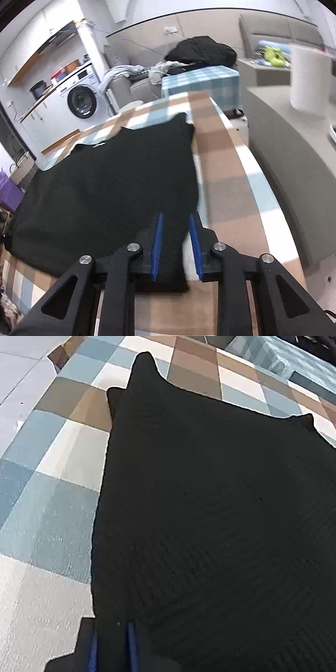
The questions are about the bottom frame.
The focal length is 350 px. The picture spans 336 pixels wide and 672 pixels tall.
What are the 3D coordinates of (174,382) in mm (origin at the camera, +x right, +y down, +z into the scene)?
(12, -152, 423)

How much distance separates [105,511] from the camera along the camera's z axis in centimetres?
18.8

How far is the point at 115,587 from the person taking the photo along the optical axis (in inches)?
6.33

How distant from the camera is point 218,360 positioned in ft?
1.81

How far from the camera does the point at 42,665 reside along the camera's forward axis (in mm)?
146

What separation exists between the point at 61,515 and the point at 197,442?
0.12 metres

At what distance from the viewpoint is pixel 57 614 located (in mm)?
168

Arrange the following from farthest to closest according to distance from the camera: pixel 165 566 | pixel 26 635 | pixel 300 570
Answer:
pixel 300 570
pixel 165 566
pixel 26 635

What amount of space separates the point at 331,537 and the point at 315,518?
21 millimetres

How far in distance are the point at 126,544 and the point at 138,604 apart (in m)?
0.03

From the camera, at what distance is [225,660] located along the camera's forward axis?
0.16m

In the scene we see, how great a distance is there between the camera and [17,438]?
252 millimetres

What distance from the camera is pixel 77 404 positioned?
313 millimetres

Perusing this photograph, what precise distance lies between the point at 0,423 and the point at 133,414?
3.293 ft

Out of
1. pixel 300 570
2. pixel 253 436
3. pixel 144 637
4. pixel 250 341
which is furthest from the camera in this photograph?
pixel 250 341

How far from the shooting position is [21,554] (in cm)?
18.4

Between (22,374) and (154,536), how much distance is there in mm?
1432

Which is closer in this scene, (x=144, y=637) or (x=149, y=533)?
(x=144, y=637)

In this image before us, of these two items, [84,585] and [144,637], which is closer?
[144,637]

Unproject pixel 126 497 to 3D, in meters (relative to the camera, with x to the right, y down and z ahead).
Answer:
(-0.024, -0.004, 0.203)

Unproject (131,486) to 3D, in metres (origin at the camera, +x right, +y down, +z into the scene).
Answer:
(-0.021, -0.011, 0.211)

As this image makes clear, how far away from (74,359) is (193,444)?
0.676 ft

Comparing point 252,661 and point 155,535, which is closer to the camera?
point 252,661
